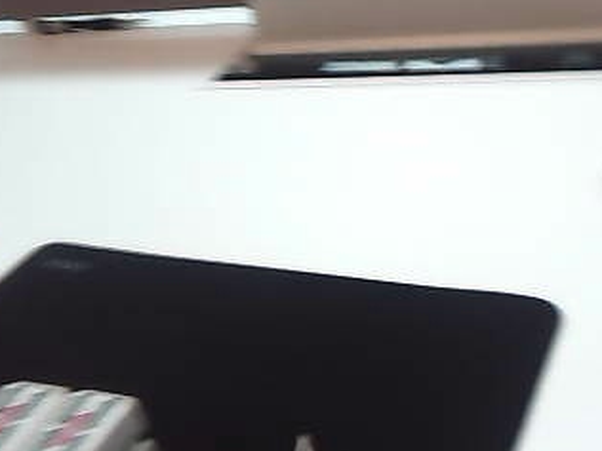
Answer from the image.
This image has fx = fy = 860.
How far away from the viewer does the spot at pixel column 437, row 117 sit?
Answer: The spot at pixel column 437, row 117 lies at roughly 653 mm from the camera.
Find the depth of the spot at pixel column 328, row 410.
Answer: The photo places the spot at pixel column 328, row 410 at a depth of 423 mm.
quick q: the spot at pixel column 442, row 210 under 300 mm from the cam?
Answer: No
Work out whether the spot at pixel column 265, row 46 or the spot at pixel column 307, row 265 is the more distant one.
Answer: From the camera's viewpoint, the farther of the spot at pixel column 265, row 46 and the spot at pixel column 307, row 265 is the spot at pixel column 265, row 46.
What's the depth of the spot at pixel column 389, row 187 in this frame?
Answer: The spot at pixel column 389, row 187 is at a depth of 584 mm.
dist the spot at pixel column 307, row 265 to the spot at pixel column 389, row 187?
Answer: Taking depth into account, the spot at pixel column 307, row 265 and the spot at pixel column 389, row 187 are 92 mm apart.
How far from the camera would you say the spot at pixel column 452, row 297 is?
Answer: The spot at pixel column 452, row 297 lies at roughly 468 mm from the camera.
